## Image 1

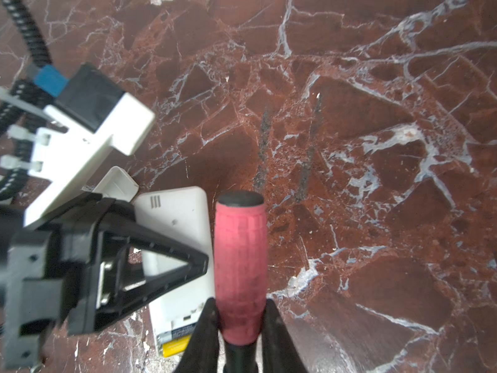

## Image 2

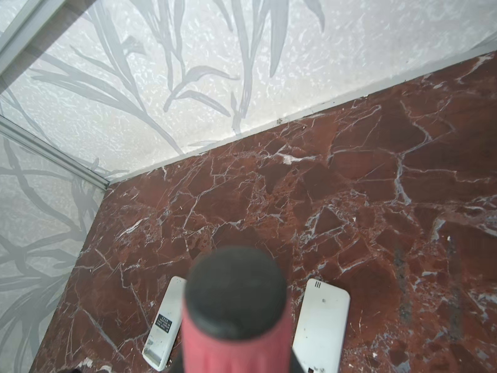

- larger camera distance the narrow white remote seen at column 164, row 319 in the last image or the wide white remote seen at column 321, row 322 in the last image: the narrow white remote
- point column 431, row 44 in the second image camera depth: 40.8 cm
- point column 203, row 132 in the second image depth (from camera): 58.8 cm
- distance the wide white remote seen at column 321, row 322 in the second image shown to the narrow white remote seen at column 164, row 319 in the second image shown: 26.8 cm
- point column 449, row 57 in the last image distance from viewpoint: 41.7 cm
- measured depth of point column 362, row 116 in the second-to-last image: 21.1 cm
